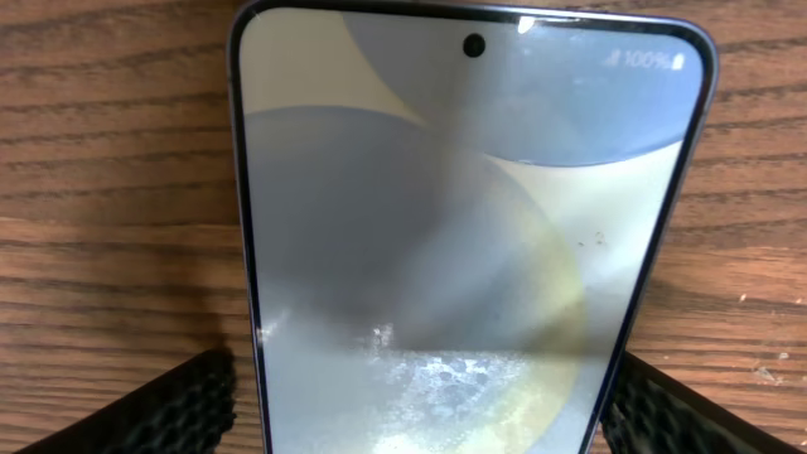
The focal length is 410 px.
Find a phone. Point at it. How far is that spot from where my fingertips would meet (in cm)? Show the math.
Where the fingertips would meet: at (400, 372), depth ≈ 9.5 cm
Phone: at (467, 136), depth ≈ 6.5 cm
Ahead = object depth - fingertip depth = 6.5 - 9.5 = -3.0 cm
Right of the fingertips ≈ 1.1 cm
Down from the fingertips ≈ -4.8 cm
Straight-line distance = √(ahead² + right² + down²) = √((-3.0)² + 1.1² + (-4.8)²) = 5.8 cm
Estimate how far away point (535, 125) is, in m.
0.064
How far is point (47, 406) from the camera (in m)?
0.102
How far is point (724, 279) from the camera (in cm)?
8.6
